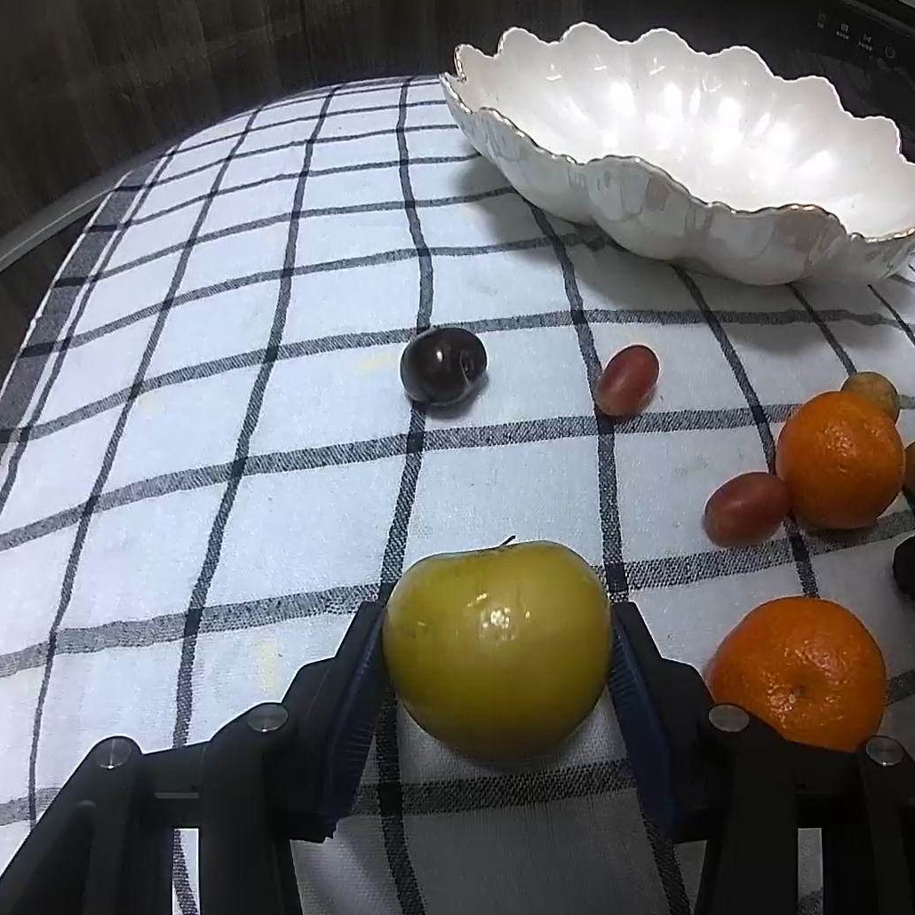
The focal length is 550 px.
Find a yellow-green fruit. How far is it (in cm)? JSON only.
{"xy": [495, 640], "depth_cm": 8.9}
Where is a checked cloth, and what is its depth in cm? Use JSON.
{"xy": [203, 463], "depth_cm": 17.2}
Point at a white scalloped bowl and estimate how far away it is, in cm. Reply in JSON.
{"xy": [722, 166], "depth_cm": 29.0}
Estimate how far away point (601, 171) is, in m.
0.17
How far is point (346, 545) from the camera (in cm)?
15.7
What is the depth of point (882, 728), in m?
0.12
